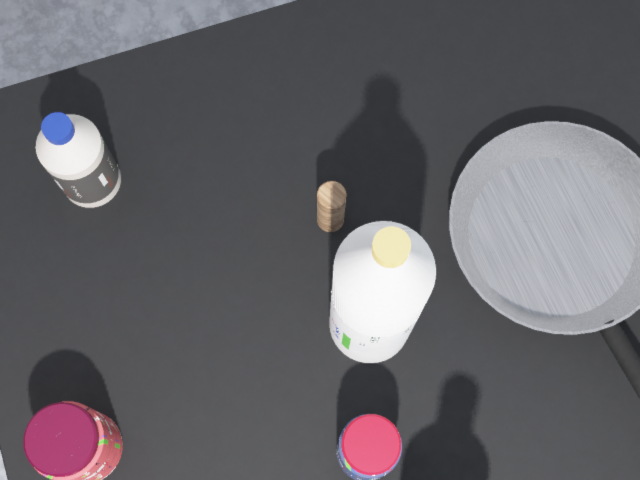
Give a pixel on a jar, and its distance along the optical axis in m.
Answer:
(72,442), 0.890 m

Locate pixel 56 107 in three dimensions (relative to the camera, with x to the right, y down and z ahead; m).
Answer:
(-0.306, -0.154, 1.112)

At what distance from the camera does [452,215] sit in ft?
3.38

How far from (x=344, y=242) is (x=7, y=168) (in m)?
0.47

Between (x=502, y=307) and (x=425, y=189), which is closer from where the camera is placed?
(x=502, y=307)

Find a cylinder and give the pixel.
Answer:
(331,206)

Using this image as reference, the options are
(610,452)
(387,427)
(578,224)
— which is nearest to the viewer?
(387,427)

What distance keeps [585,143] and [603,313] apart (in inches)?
7.59

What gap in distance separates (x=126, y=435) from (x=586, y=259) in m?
0.54

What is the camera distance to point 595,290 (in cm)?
105.0

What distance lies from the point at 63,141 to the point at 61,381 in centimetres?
26.3

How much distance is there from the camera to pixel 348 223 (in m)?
1.07

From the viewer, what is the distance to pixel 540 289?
105.0 cm

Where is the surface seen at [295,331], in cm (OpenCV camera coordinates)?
(-2.7, 9.9, 104.0)

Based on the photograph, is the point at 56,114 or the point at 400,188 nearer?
the point at 56,114

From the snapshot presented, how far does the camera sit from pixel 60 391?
3.348 feet

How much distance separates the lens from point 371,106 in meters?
1.11

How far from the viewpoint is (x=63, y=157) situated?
3.152 ft

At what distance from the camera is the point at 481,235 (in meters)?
1.07
